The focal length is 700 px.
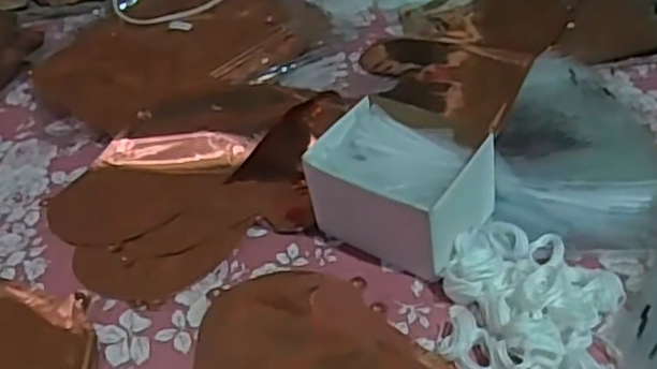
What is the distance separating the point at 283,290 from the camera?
20.43 inches

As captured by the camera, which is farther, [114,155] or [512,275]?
[114,155]

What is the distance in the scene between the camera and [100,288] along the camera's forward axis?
1.754 feet

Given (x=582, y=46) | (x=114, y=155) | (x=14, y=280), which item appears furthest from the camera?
(x=582, y=46)

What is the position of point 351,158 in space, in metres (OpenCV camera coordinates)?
(0.018, -0.020, 0.530)

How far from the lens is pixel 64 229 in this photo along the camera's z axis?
595 millimetres

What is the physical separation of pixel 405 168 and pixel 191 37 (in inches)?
15.61

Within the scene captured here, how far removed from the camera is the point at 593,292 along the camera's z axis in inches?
18.57

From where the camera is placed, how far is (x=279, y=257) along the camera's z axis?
54.9 centimetres

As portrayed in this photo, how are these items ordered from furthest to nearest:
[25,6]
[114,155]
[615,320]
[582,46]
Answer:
[25,6] > [582,46] > [114,155] > [615,320]

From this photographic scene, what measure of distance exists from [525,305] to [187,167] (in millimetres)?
322

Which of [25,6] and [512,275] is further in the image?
[25,6]

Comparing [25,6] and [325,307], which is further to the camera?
[25,6]

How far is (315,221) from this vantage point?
1.872ft

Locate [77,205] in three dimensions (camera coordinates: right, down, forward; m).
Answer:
(-0.221, 0.018, 0.614)

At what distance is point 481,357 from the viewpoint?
453 mm

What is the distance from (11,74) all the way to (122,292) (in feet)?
1.41

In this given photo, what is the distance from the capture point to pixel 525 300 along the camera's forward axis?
18.22 inches

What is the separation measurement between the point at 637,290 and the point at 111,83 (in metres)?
0.58

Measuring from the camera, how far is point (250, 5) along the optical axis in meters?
0.83

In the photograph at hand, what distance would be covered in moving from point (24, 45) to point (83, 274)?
441 millimetres

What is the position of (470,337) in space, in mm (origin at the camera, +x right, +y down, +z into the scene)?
(93, 100, 454)

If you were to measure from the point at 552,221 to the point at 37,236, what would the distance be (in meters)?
0.43
